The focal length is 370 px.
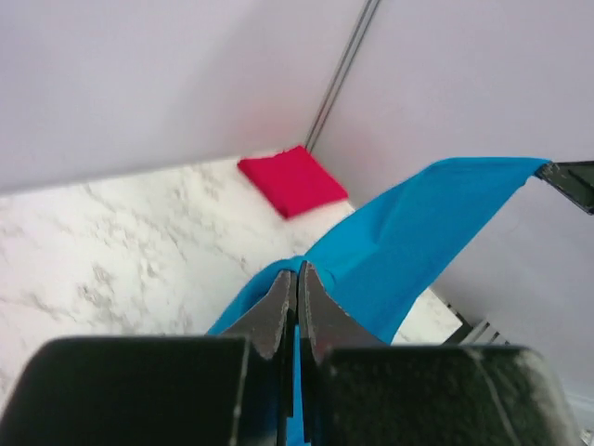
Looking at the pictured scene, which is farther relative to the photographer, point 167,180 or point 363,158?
point 363,158

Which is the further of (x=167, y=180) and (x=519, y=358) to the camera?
(x=167, y=180)

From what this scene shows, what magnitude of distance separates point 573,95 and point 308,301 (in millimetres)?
827

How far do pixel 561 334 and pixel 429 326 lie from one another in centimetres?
28.7

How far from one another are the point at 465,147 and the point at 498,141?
74 mm

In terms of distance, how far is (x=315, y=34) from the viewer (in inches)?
35.06

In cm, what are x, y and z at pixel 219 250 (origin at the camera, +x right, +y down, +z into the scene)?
(-17.8, 5.6, 78.3)

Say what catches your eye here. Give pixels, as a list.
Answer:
- cloth [408,242]

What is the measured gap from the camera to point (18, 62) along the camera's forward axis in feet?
1.843

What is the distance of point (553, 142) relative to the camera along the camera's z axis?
72.8 cm

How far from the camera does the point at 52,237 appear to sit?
2.191 feet

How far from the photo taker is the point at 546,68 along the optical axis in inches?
27.84

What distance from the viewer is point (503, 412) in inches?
1.17

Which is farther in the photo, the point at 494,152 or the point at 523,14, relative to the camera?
the point at 494,152

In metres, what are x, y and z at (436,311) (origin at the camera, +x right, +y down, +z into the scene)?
(0.329, 0.213, 0.886)

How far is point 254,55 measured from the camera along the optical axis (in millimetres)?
826

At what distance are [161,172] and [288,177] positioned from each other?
32.5cm

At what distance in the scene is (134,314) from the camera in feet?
2.043
